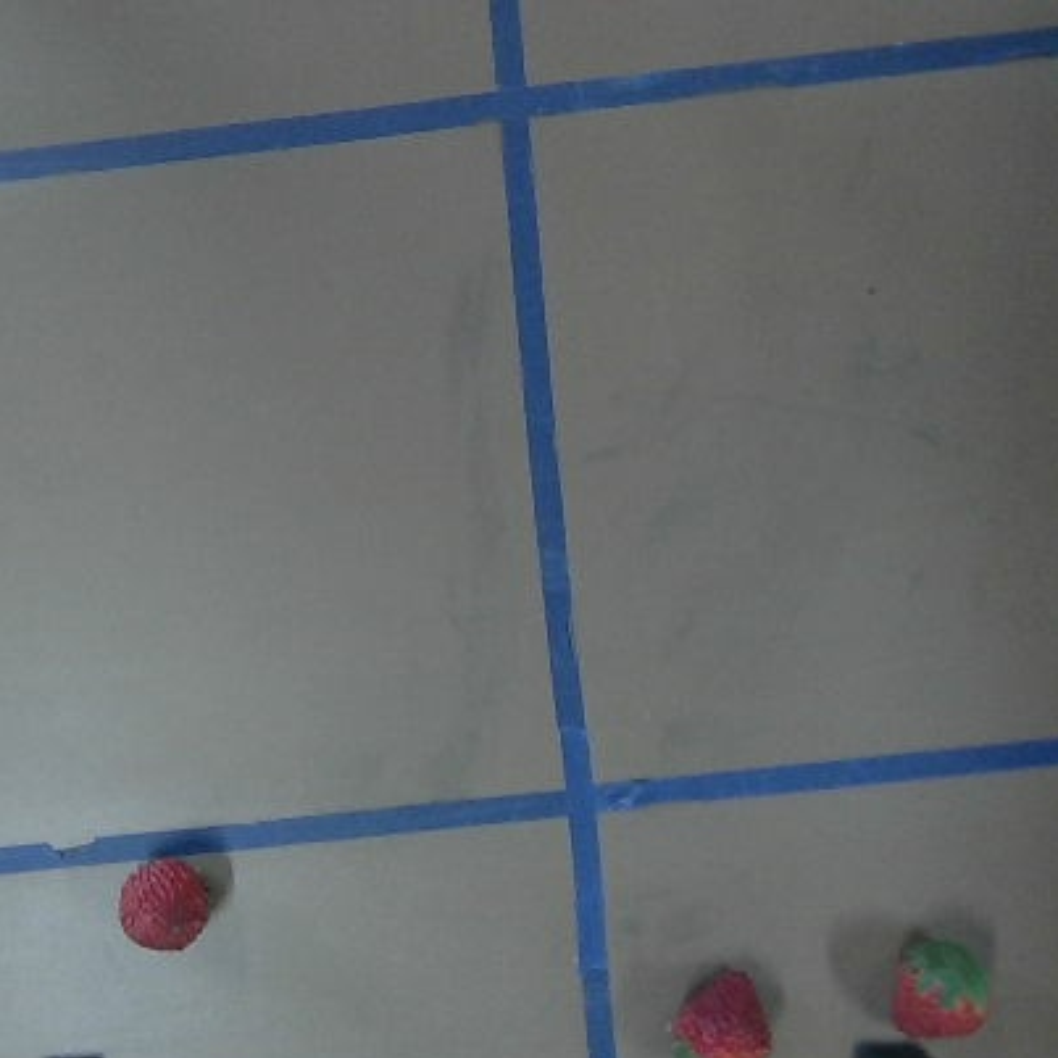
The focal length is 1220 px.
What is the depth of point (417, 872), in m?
0.436
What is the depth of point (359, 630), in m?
0.427
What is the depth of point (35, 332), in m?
0.416
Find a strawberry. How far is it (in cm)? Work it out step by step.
Pixel: (940, 1001)
Edge pixels: (937, 1035), (949, 944)
Apparent span = sqrt((949 - 937)**2 + (1035 - 944)**2) = 92 px
Physical span ~ 3.1 cm
Depth = focal length * physical span / apparent span = 1220 * 3.1 / 92 = 41.1 cm
